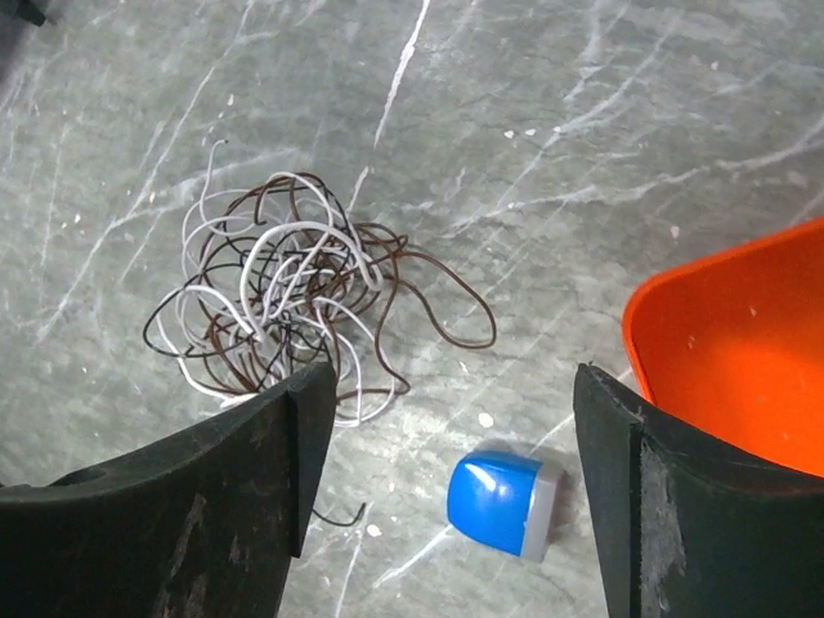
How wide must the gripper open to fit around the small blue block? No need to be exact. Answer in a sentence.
The span of the small blue block from edge to edge is 2in.
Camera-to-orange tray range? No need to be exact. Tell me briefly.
The orange tray appears at a camera distance of 9in.
